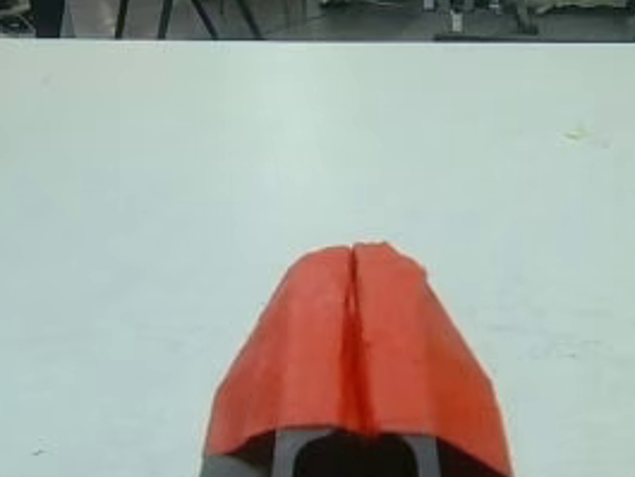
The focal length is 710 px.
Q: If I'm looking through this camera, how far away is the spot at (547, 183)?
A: 38.2 centimetres
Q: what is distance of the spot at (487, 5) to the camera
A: 292.5 centimetres
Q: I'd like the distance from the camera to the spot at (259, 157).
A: 44.6 centimetres
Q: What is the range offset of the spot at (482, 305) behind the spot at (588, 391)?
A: 5.0 centimetres
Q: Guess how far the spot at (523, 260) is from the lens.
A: 31.5 centimetres
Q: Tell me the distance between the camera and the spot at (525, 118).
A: 47.3 centimetres
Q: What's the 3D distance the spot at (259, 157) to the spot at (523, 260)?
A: 19.1 centimetres
